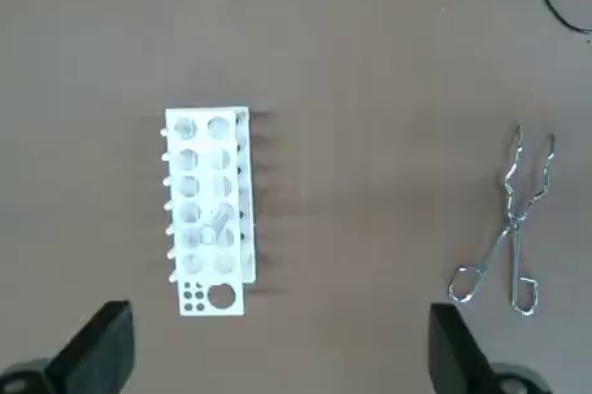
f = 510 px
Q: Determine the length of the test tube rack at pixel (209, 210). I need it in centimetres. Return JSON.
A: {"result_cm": 22.4}
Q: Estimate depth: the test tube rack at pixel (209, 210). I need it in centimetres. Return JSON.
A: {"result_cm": 53.0}
